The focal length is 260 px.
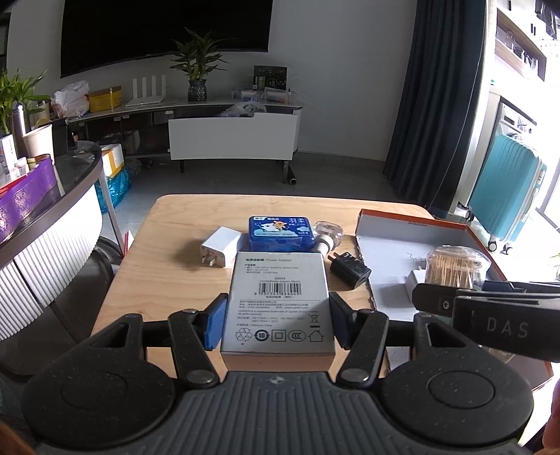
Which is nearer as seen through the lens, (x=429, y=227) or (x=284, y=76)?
(x=429, y=227)

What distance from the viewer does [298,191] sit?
53.79 inches

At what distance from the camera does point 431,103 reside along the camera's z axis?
1088 millimetres

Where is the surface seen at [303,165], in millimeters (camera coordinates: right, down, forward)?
(156, -479, 1633)

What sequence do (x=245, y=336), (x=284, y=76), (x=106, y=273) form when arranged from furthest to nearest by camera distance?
(x=284, y=76)
(x=106, y=273)
(x=245, y=336)

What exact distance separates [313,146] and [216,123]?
2.508ft

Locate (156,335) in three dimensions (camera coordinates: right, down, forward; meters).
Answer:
(-0.047, 0.036, 0.087)

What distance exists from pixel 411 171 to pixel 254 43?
1.16 metres

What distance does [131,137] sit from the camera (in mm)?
1263

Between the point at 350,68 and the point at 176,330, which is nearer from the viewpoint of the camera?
the point at 176,330

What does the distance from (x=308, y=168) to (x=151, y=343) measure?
5.323ft

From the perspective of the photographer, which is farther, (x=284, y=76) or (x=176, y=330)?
(x=284, y=76)

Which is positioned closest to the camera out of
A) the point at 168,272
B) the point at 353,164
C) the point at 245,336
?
the point at 245,336

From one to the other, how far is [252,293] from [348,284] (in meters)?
0.21

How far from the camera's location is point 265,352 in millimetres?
118

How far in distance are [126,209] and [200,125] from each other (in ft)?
1.75

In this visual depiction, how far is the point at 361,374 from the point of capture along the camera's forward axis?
6.1 centimetres

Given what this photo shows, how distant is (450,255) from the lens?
0.479ft

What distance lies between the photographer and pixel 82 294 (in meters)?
0.66

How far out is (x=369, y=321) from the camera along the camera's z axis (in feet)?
0.30

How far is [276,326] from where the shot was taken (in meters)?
0.13

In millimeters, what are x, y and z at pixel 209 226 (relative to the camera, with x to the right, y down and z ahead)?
(-113, -23, 412)

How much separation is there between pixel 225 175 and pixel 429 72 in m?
1.31
